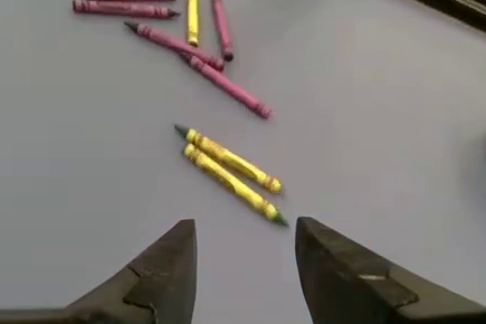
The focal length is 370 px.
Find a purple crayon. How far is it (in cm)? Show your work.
Location: (260, 108)
Opposite edges: (184, 53), (268, 114)
Apparent size = sqrt((268 - 184)^2 + (114 - 53)^2) = 104 px
True size: about 8.5 cm
Distance = focal length * true size / apparent size = 370 * 8.5 / 104 = 30.2 cm
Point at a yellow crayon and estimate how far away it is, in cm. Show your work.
Location: (199, 158)
Opposite edges: (184, 147), (287, 225)
Apparent size = sqrt((287 - 184)^2 + (225 - 147)^2) = 129 px
True size: about 9.0 cm
Distance = focal length * true size / apparent size = 370 * 9.0 / 129 = 25.8 cm
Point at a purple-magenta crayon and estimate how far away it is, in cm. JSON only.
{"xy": [144, 30], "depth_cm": 29.6}
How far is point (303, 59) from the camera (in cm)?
34.7
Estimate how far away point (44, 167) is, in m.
0.225
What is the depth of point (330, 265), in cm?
7.9
